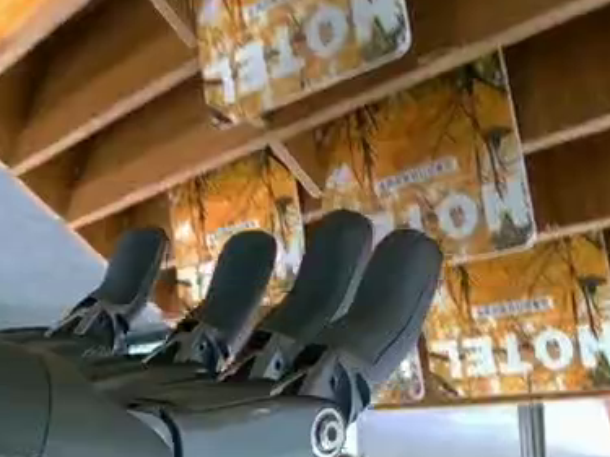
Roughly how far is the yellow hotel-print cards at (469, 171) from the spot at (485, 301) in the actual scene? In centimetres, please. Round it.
Going straight from the yellow hotel-print cards at (469, 171) to the spot at (485, 301) covers 5 cm.

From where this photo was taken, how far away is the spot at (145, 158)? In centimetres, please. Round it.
From where the picture was taken, the spot at (145, 158) is about 21 cm away.

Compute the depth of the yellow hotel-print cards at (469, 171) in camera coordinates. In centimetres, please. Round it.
The depth of the yellow hotel-print cards at (469, 171) is 16 cm.

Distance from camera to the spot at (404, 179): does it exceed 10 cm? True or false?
True

